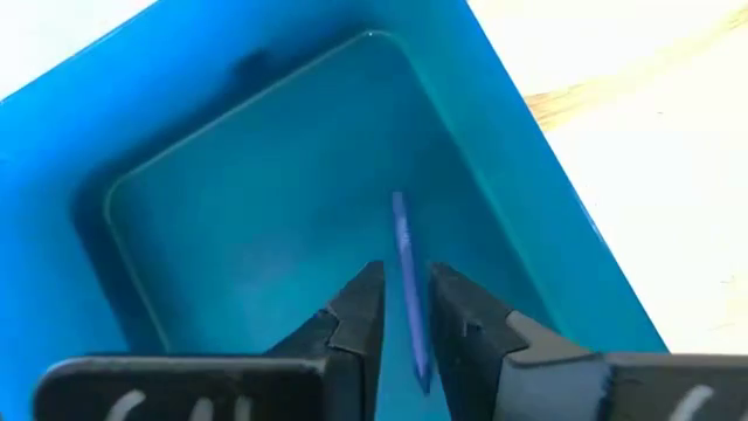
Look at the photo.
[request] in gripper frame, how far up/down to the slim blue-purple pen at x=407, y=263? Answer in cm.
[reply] down 2.3 cm
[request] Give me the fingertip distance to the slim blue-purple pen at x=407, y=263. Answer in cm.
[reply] 5.9 cm
